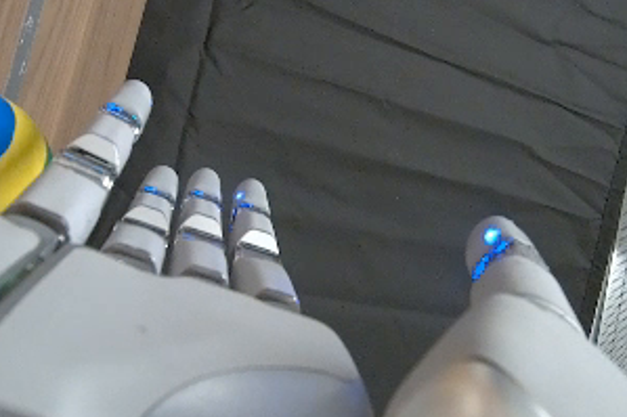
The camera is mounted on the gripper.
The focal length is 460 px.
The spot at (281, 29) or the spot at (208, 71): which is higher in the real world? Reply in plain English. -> The spot at (281, 29) is higher.
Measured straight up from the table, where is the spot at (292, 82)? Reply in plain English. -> Its height is 19.5 cm.
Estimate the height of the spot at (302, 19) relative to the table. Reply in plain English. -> It's 18.8 cm up.
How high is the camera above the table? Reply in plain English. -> It's 12.0 cm up.
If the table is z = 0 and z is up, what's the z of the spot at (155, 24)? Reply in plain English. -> Its height is 0.0 cm.
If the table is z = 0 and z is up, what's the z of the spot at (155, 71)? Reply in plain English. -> Its height is 1.6 cm.
